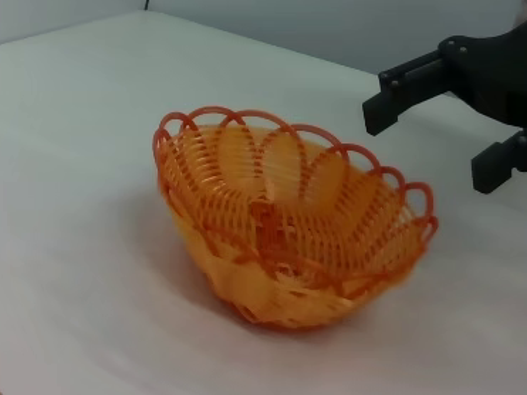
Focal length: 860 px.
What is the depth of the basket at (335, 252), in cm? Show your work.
Physical span ≈ 12.6 cm
Opposite edges: (155, 158), (399, 280)
Span in the image = √((399 - 155)² + (280 - 158)²) = 273 px
Distance from the camera = focal length · physical span / span in the image = 860 · 12.6 / 273 = 39.7 cm
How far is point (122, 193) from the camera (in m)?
0.484
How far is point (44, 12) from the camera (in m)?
0.757
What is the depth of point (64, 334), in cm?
35.1
